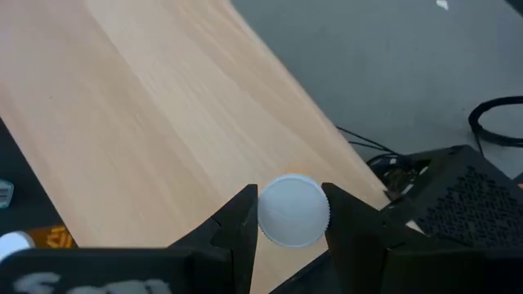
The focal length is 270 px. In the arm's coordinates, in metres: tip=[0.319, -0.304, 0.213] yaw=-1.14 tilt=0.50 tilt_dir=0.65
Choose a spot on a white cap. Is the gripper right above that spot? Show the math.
White cap: pixel (292, 202)
Spot straight below the gripper: (288, 192)
Error right in the image ~ 0.002 m
Error up in the image ~ -0.002 m
Image right, in the arm's axes = (cos(yaw), sin(yaw)) = (cos(-1.14), sin(-1.14)) = (0.418, -0.909)
Image up, in the arm's axes = (-sin(yaw), cos(yaw)) = (0.909, 0.418)
Move = error right * image right + error up * image up = 0.002 * (0.418, -0.909) + (-0.002) * (0.909, 0.418) = (-0.001, -0.003) m
Target = tip + move = (0.319, -0.304) + (-0.001, -0.003) = (0.318, -0.307) m
Distance to move = sqrt((-0.001)**2 + (-0.003)**2) = 0.003 m
Lined up (within 0.02 m)? 0.003 < 0.02, so yes
